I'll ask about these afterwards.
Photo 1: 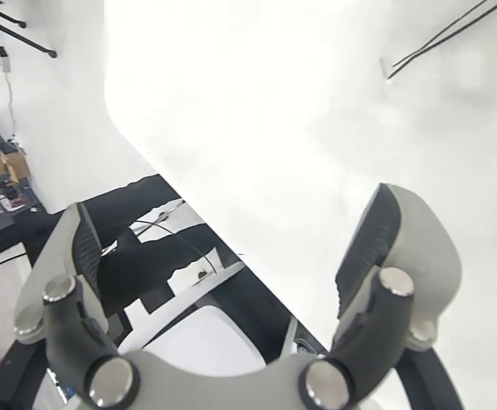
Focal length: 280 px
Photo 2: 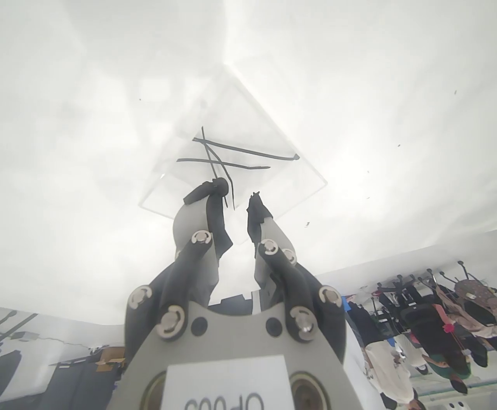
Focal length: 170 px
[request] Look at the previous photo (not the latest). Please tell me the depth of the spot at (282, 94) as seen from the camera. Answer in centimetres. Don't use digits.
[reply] Twenty-five centimetres.
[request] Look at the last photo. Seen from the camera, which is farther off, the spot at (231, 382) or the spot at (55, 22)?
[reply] The spot at (55, 22).
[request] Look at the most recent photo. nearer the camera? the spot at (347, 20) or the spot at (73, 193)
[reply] The spot at (347, 20).
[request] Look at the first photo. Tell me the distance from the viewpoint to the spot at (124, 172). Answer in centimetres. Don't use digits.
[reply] One hundred ninety-three centimetres.
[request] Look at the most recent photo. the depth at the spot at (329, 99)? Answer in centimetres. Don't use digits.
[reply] Twelve centimetres.
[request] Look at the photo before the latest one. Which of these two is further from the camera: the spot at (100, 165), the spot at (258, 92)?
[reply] The spot at (100, 165).
